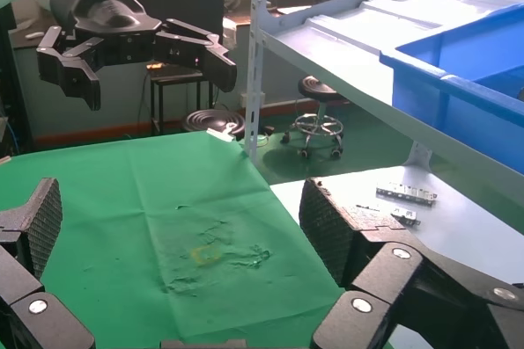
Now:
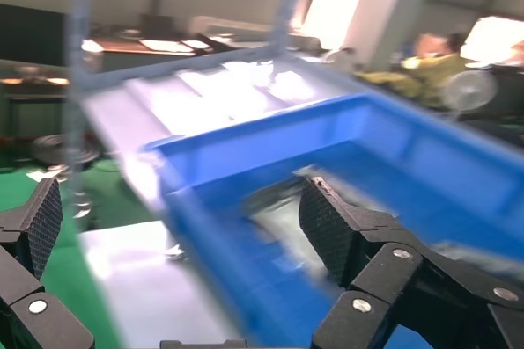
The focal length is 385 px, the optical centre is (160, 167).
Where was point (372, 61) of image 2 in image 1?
out of view
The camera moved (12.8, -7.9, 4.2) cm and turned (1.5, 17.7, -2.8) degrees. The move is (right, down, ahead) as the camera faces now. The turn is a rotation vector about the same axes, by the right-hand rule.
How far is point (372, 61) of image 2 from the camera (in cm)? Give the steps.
Same point in image 1: out of view, so can't triangulate
Estimated depth ~ 267.4 cm
